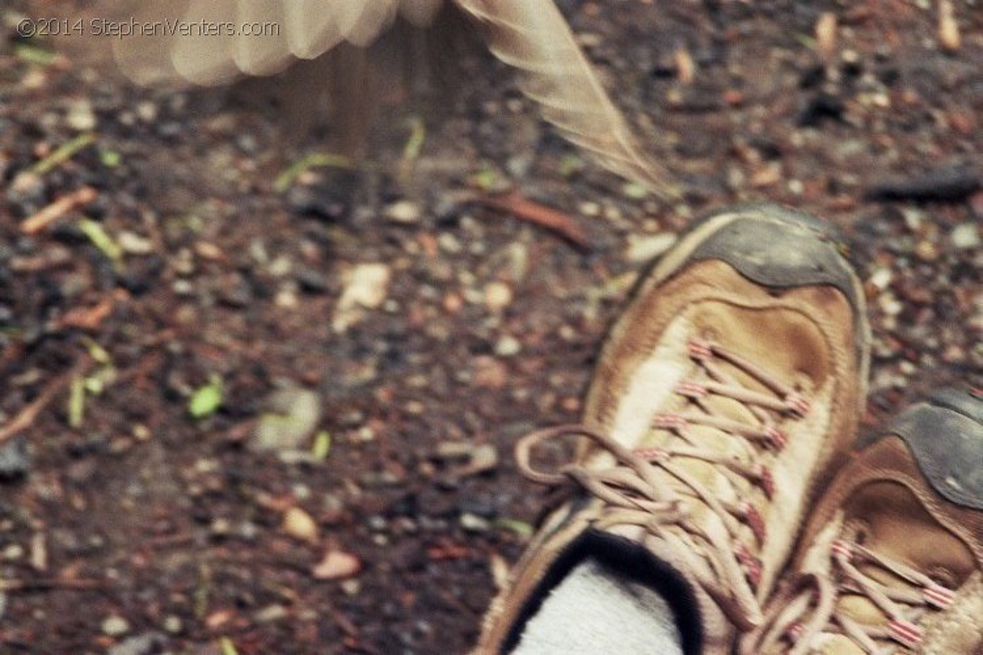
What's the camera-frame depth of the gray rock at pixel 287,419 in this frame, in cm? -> 68.5 centimetres
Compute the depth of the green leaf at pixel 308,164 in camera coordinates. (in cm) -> 72.9 centimetres
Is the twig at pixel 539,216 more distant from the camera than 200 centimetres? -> no
